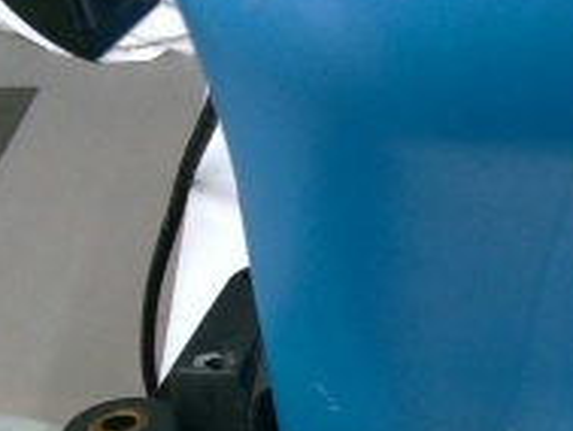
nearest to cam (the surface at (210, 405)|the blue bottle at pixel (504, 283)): the blue bottle at pixel (504, 283)
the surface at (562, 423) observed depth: 5.7 cm
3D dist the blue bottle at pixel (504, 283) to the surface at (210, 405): 3.9 cm
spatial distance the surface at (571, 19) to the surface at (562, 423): 3.8 cm
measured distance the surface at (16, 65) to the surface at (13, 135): 30.9 cm
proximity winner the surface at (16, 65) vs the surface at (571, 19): the surface at (571, 19)
